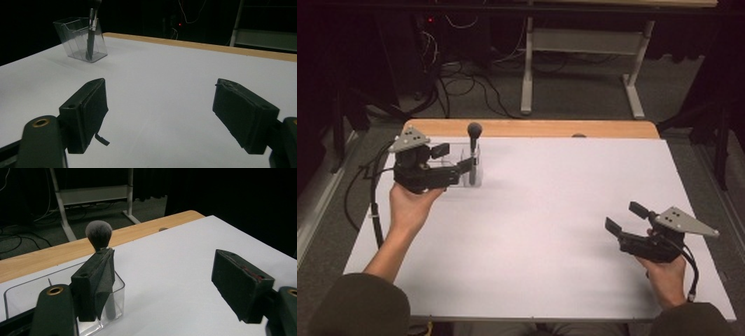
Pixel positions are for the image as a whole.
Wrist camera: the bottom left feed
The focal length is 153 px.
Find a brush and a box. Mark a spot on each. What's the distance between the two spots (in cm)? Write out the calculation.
Brush: pixel (99, 233), depth ~ 20.2 cm
Box: pixel (21, 296), depth ~ 18.6 cm
Offset in the image plane ~ 12.2 cm
Depth offset = 20.2 - 18.6 = 1.6 cm
Total distance = sqrt(offset in the image plane**2 + depth offset**2) = sqrt(12.2**2 + 1.6**2) = 12.3 cm
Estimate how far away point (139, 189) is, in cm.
230.7
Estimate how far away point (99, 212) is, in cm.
198.1
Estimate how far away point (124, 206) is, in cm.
221.2
